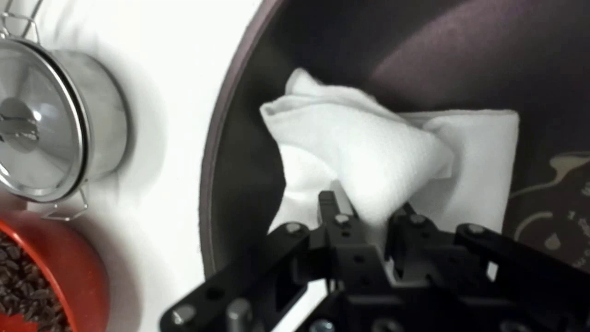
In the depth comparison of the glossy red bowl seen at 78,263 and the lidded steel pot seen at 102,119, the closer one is the lidded steel pot.
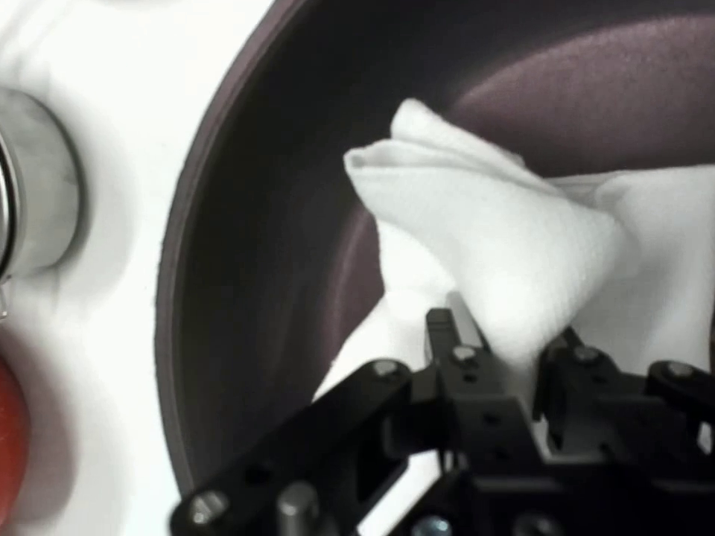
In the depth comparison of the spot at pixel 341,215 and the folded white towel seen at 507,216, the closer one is the folded white towel seen at 507,216.
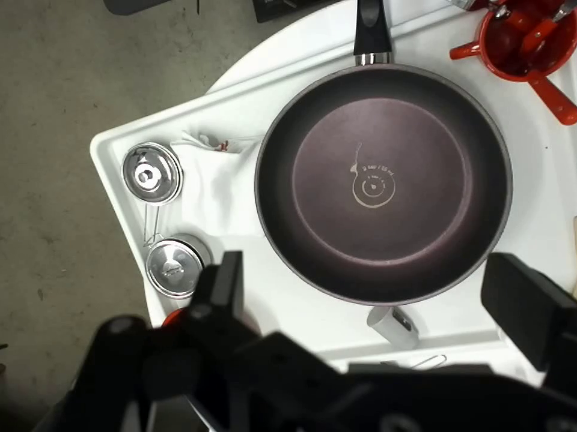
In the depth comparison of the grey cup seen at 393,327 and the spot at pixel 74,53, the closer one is the grey cup seen at 393,327.
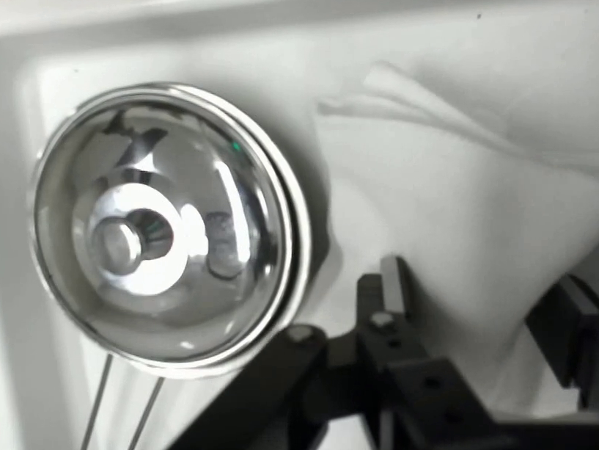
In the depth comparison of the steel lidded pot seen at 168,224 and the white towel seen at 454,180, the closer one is the white towel.
